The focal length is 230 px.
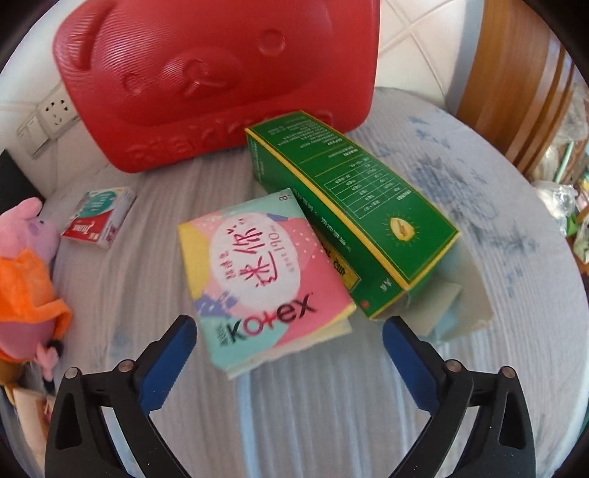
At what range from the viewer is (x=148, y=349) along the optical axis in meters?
0.07

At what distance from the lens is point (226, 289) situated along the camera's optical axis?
0.335 ft

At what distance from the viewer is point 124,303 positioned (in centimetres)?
14.7

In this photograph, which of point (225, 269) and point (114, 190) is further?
point (114, 190)

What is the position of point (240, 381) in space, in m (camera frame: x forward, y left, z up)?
(0.121, 0.031, -0.081)

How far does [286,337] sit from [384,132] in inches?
10.01

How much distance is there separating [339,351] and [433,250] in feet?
0.26

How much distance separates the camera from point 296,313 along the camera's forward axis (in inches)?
3.86

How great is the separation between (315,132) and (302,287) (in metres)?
0.11

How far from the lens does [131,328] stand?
5.40 inches

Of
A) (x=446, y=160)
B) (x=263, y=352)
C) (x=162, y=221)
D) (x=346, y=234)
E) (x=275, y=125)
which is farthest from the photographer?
(x=446, y=160)

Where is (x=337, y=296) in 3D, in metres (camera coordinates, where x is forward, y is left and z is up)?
(0.102, -0.021, -0.021)

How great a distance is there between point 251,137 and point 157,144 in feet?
0.34

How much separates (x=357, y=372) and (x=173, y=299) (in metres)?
0.14

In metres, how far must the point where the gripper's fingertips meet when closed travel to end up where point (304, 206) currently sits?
0.06

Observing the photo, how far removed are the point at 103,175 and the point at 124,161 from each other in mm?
112

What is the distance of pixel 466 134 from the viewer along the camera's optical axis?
0.790 feet

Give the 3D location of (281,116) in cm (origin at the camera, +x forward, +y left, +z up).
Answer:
(16.4, 0.9, 11.1)

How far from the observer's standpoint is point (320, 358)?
12.6 cm

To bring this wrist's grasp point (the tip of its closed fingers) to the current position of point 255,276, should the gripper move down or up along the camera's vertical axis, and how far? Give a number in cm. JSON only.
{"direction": "up", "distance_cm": 2.4}

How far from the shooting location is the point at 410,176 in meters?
0.19

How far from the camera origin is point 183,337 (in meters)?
0.09

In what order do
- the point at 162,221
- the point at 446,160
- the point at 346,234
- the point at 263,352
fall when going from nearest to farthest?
1. the point at 263,352
2. the point at 346,234
3. the point at 162,221
4. the point at 446,160

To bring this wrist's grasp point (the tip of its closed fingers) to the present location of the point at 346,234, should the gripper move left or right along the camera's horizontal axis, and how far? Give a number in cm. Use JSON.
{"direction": "right", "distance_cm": 2.6}

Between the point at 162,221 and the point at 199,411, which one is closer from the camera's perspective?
the point at 199,411

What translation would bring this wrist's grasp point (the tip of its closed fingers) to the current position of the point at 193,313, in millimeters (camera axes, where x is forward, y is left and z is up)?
(13, 68, -7)

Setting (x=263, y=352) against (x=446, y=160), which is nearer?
(x=263, y=352)
